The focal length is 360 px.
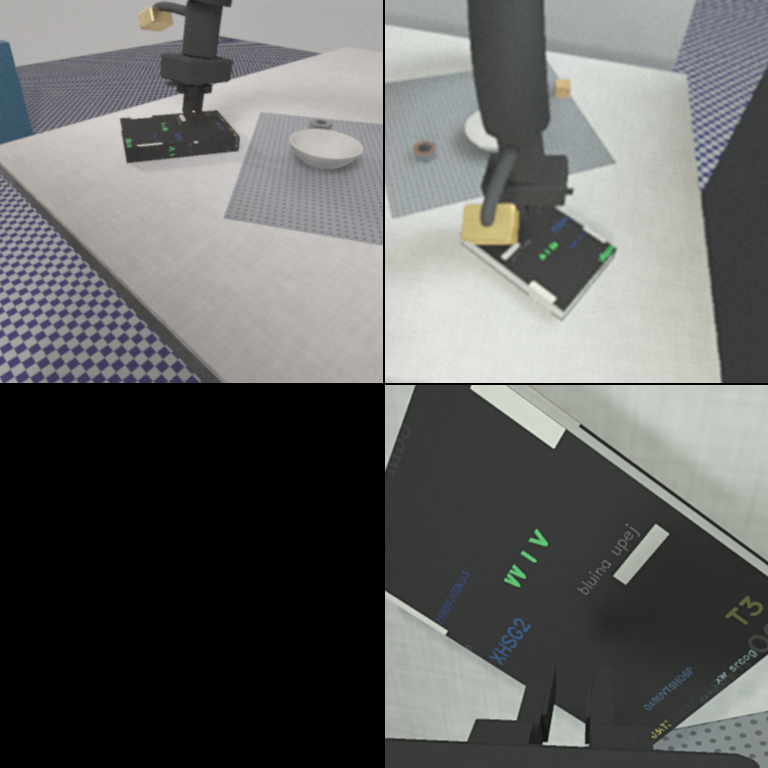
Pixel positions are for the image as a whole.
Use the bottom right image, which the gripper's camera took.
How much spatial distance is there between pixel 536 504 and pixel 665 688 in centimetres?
10.5

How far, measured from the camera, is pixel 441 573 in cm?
17.0

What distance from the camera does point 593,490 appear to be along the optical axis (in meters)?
0.136

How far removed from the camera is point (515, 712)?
241 millimetres

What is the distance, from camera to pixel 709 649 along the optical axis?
0.514ft

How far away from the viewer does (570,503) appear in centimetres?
14.0

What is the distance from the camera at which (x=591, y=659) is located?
0.570 feet

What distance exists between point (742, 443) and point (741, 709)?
14.4cm

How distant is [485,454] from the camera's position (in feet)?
0.457

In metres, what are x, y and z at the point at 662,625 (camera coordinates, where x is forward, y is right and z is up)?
(0.156, 0.037, -0.021)

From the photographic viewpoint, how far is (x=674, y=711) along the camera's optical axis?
6.97 inches

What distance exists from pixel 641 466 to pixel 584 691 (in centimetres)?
11.2

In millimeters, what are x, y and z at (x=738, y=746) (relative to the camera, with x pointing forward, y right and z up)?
(211, 95, -99)

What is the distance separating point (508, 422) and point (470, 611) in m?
0.089

